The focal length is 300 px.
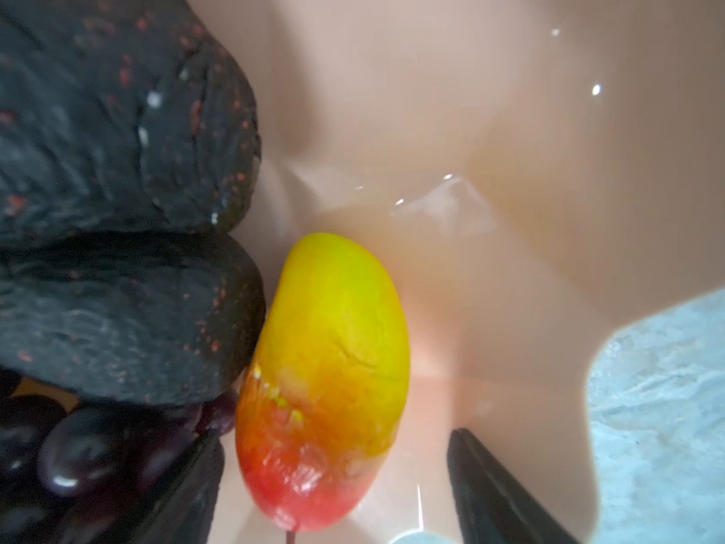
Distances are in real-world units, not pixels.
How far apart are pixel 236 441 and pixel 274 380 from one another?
1.00 inches

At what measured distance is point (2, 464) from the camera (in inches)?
2.51

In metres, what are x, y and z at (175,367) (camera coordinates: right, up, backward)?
(-0.045, -0.021, -0.070)

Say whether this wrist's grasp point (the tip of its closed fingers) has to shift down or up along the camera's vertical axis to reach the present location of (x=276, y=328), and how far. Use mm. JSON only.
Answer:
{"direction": "up", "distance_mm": 36}

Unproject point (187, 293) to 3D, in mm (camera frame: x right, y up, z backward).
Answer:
(-41, -5, -68)

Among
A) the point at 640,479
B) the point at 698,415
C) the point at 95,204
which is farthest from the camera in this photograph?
the point at 640,479

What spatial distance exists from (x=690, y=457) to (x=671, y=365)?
89 millimetres

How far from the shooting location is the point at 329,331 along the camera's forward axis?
0.262 ft

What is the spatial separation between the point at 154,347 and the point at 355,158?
69 mm

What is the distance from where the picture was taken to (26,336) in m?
0.058

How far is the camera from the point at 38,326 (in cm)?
5.8

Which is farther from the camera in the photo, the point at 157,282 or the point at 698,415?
the point at 698,415

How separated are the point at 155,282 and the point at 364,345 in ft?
0.172

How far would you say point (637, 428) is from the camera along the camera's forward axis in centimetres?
18.7

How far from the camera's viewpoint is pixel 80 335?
0.060 metres

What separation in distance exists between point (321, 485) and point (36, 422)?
0.073m

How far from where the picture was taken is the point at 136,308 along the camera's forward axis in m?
0.063

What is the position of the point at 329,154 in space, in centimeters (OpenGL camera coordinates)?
(-1.0, 3.2, -8.8)

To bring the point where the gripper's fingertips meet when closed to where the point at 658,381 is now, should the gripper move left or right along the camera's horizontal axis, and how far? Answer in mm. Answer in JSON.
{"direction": "right", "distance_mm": 158}

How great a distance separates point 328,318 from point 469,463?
0.053 meters

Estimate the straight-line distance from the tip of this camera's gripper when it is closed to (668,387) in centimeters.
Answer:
18.3

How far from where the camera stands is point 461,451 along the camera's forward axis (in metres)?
0.090

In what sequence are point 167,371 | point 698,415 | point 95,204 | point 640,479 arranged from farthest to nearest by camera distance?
1. point 640,479
2. point 698,415
3. point 167,371
4. point 95,204

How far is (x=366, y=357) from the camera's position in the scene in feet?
0.271

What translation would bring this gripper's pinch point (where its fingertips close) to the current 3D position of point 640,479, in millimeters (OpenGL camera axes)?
(186, -75, -118)

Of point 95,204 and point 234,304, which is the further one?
point 234,304

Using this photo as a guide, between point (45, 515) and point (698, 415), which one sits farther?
point (698, 415)
